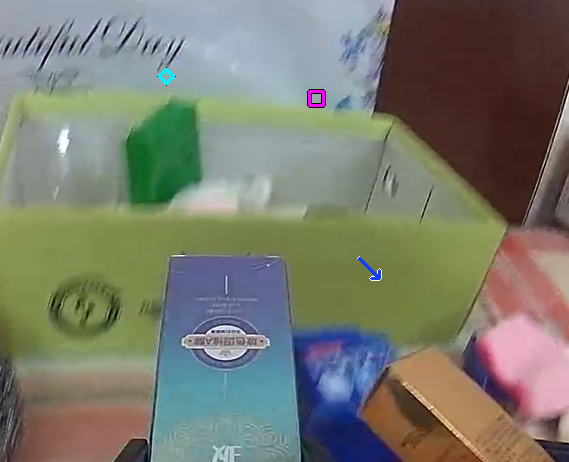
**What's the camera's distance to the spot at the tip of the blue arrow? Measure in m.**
0.317 meters

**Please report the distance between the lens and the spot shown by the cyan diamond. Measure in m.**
0.392 meters

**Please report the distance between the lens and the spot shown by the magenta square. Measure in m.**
0.439 meters

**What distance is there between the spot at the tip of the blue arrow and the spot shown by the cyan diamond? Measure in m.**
0.200 meters

